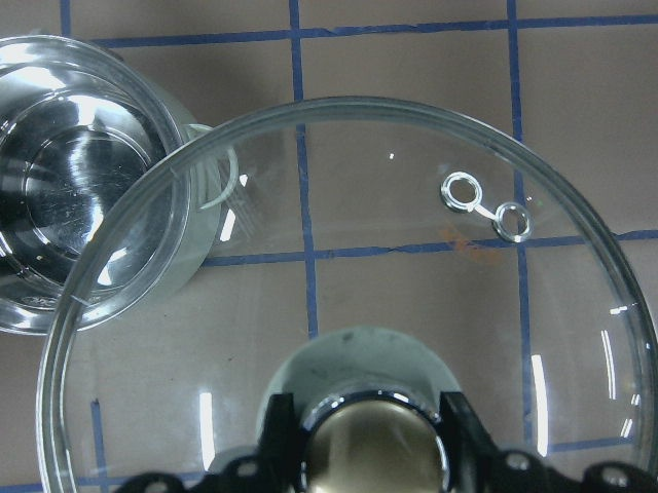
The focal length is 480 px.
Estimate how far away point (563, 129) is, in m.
0.525
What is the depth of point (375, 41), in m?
0.514
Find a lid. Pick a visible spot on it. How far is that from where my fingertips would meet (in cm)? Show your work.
Where the fingertips would meet: at (366, 418), depth: about 16.0 cm
Lid: at (401, 216), depth: about 52.0 cm
Forward = object depth - fingertip depth = 52.0 - 16.0 = 36.0 cm
Right of the fingertips: about 6.5 cm
Down from the fingertips: about -9.1 cm
Distance = sqrt(forward^2 + right^2 + down^2) = sqrt(36.0^2 + 6.5^2 + (-9.1)^2) = 37.7 cm
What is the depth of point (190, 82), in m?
0.509
